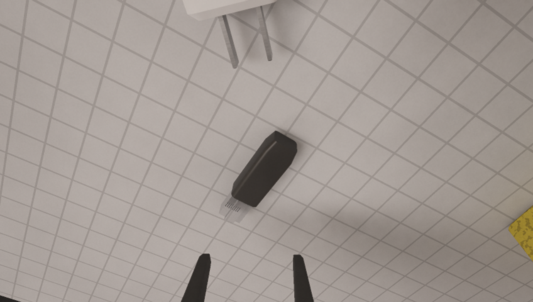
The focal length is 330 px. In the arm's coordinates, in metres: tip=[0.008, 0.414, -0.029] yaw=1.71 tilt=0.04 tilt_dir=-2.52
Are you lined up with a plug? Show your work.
Plug: at (259, 176)
Where the gripper would land: (257, 199)
Gap right in the picture ≈ 0.002 m
Gap up in the picture ≈ 0.023 m
Picture right, in the arm's axes = (cos(yaw), sin(yaw)) = (cos(1.71), sin(1.71)) = (-0.139, 0.990)
Picture up, in the arm's axes = (-sin(yaw), cos(yaw)) = (-0.990, -0.139)
Move = gap right × picture right + gap up × picture up = 0.002 × (-0.139, 0.990) + 0.023 × (-0.990, -0.139) = (-0.023, -0.001) m
New position = tip + move = (0.008, 0.414) + (-0.023, -0.001) = (-0.015, 0.413) m
Length of the move = √((-0.023)² + (-0.001)²) = 0.023 m
Lined up (within 0.02 m)? 0.023 ≥ 0.02, so no
